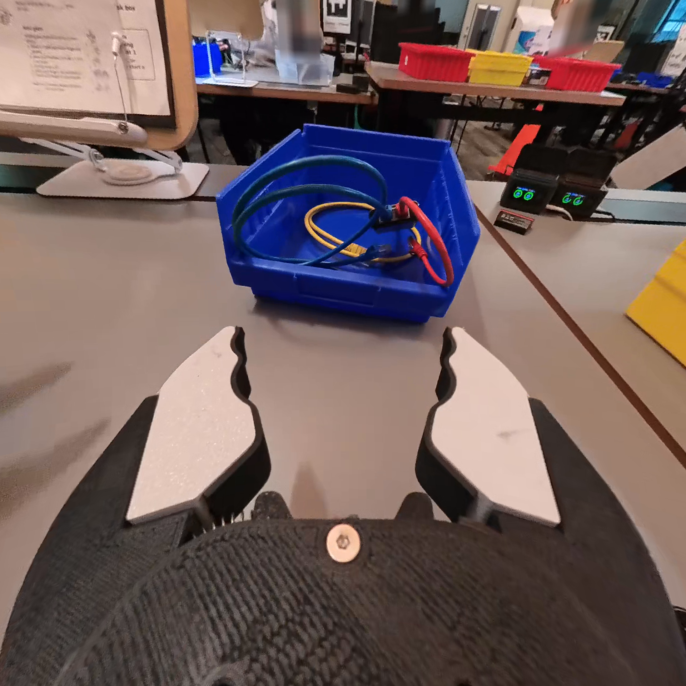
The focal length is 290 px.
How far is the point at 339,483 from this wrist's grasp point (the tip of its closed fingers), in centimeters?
11.0

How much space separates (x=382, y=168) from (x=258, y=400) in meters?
0.385

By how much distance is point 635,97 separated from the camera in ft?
11.531

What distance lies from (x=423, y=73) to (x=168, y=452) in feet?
6.199

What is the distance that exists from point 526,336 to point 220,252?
366 millimetres

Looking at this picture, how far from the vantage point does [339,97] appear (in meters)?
1.312

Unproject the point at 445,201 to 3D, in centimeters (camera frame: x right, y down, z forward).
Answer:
(11.7, -16.2, 32.9)

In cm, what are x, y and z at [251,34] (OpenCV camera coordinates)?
(-39.0, -131.5, 122.5)

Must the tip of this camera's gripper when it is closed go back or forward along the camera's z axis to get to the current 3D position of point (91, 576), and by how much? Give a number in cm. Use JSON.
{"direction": "back", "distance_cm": 9.5}

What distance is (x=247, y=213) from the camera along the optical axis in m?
0.230

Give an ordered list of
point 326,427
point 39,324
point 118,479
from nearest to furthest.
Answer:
point 118,479, point 326,427, point 39,324

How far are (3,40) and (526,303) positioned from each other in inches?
25.90

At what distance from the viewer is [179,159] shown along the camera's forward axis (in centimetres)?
49.7

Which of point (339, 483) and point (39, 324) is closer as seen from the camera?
point (339, 483)

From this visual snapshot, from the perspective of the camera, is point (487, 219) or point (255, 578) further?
point (487, 219)

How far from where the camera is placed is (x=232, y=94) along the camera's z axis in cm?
129.4

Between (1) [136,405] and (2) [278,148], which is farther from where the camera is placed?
(2) [278,148]

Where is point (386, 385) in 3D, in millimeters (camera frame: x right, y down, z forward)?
(37, 36, 244)

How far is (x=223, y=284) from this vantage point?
1.049 feet

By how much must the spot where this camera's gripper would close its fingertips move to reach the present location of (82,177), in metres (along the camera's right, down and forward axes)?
(-0.432, -0.267, 0.333)

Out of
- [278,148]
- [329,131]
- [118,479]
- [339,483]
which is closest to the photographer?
[118,479]

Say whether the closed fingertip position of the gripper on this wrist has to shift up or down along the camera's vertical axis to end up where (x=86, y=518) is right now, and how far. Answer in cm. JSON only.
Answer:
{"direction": "down", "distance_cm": 4.3}

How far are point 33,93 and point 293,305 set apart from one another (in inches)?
15.45

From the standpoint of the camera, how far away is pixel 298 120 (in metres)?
1.478

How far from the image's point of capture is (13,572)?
0.149 metres

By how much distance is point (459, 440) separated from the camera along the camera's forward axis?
0.239 feet

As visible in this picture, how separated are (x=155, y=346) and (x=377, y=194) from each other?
37.7cm
